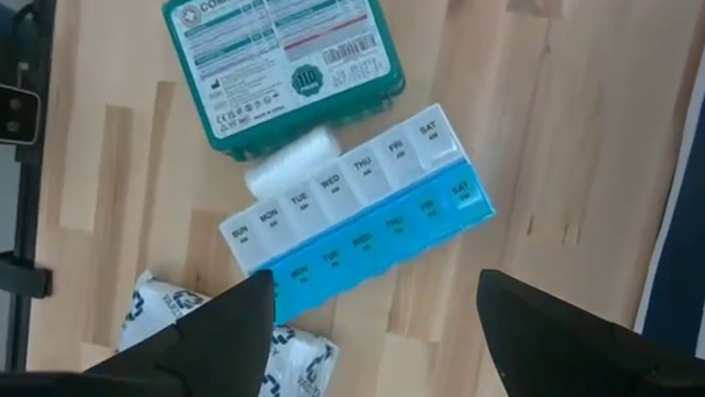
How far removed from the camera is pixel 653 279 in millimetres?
329

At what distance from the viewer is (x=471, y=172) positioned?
295 millimetres

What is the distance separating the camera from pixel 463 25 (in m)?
0.34

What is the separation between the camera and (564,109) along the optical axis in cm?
34.0

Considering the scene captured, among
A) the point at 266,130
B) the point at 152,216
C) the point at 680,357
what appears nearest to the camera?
the point at 680,357

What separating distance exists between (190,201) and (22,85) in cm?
16.1

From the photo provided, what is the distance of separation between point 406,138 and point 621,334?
23.8 centimetres

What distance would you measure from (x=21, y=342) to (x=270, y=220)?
0.28m

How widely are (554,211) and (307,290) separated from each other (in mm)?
204

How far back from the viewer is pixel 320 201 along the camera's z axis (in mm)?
304

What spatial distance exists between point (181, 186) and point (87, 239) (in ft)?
0.33

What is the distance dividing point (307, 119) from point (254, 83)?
0.05 meters

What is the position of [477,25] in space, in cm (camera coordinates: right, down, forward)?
(9.8, -13.5, 34.3)

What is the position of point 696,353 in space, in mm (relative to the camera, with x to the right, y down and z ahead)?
(261, 118, 328)

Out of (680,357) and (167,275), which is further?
(167,275)

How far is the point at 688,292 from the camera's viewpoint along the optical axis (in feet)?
1.07

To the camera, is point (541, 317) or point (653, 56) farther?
point (653, 56)

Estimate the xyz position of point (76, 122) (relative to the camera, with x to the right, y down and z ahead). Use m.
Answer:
(-0.244, -0.067, 0.368)

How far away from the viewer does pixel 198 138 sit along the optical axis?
361 mm

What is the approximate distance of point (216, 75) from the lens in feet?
1.01

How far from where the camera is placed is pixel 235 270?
1.187ft

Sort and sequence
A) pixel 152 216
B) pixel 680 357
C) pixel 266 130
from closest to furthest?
pixel 680 357 < pixel 266 130 < pixel 152 216
